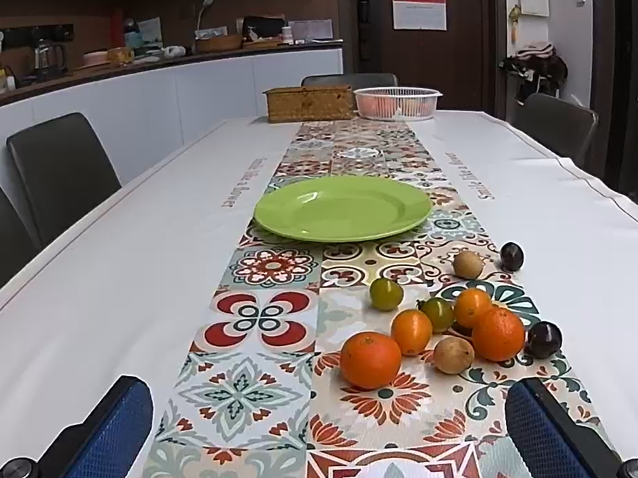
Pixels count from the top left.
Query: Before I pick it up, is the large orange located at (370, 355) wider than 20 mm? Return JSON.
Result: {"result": true}
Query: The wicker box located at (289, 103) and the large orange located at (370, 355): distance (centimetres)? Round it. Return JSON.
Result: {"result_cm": 109}
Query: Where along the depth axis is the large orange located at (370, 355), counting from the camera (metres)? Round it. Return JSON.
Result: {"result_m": 0.27}
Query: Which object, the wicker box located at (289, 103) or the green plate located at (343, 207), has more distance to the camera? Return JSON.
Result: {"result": "wicker box"}
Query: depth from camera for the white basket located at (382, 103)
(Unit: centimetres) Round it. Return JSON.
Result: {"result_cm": 119}
